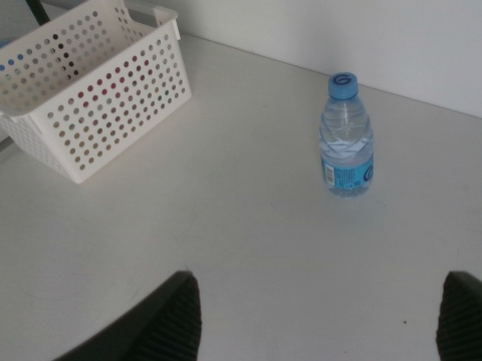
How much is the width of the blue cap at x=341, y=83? 3.0 cm
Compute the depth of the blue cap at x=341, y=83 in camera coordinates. About 48.6 cm from the camera.
